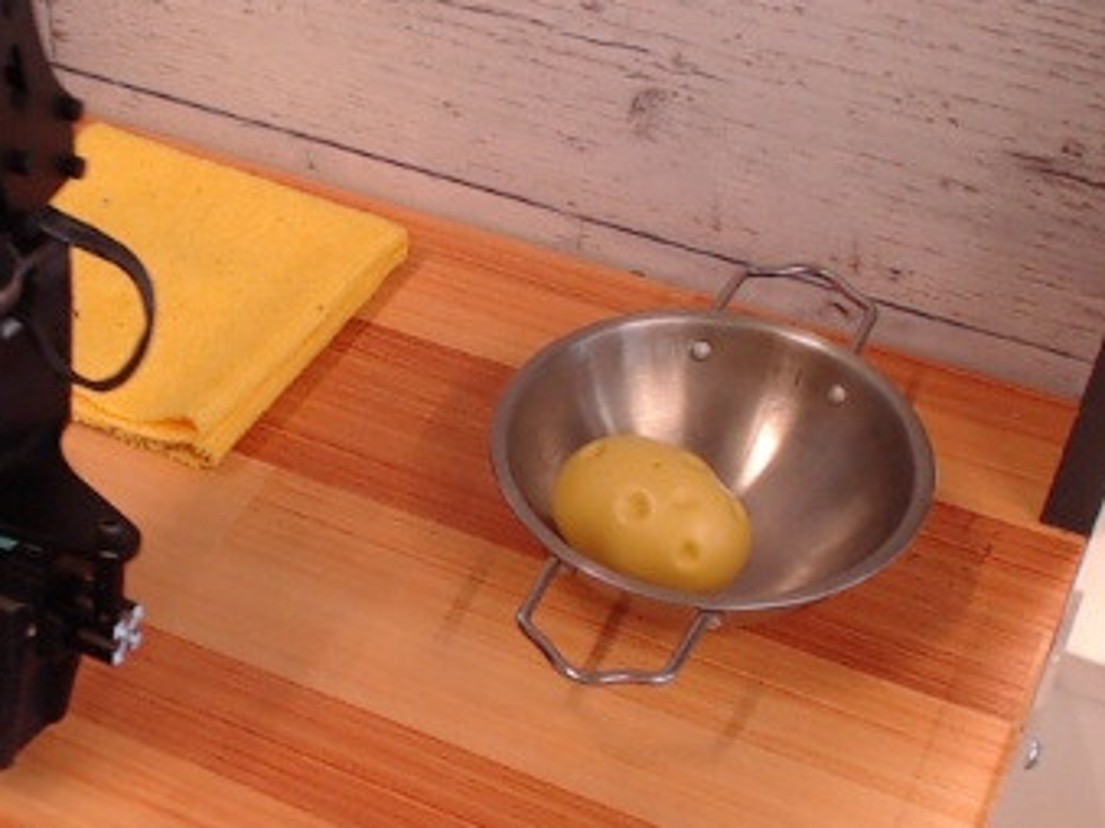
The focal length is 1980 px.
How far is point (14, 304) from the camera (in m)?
0.376
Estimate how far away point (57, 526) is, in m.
0.390
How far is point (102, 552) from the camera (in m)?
0.385
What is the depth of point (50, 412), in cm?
41.3
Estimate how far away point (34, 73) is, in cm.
35.5
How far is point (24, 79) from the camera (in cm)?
35.7
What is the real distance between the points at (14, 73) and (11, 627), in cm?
11.0
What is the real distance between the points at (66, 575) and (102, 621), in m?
0.013
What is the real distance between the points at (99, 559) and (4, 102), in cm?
9.0
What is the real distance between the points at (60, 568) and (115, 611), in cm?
1.4
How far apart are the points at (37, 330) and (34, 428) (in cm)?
2.3
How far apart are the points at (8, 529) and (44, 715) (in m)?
0.062
